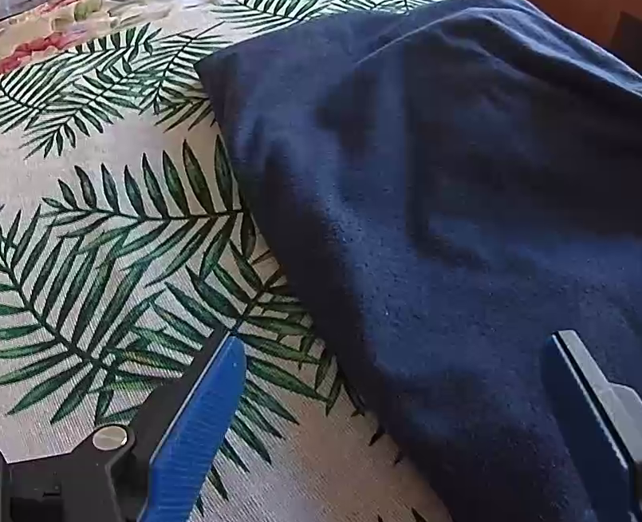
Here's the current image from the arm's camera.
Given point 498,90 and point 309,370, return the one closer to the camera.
point 309,370

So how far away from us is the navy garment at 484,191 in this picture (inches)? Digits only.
7.5

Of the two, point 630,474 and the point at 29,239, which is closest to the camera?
point 630,474

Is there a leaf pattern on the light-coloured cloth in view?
Yes, green palm-like leaves.

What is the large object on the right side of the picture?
It is a piece of dark navy blue fabric, possibly a folded garment.

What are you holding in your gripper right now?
Your gripper is open and doesn't appear to be holding anything.

